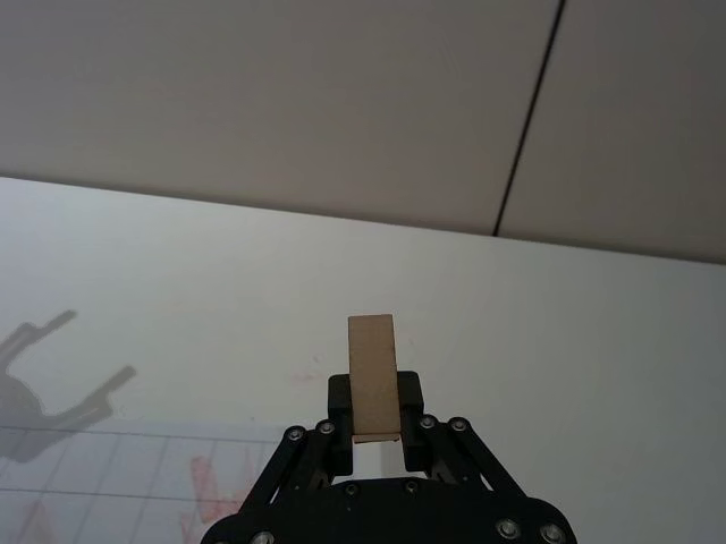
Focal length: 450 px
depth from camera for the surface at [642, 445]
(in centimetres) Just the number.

31.4

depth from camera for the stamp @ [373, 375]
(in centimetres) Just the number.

16.4

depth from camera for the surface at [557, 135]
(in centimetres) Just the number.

39.4

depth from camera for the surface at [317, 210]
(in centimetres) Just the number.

48.5

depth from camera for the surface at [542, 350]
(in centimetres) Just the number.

36.3

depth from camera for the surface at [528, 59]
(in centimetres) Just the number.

35.9

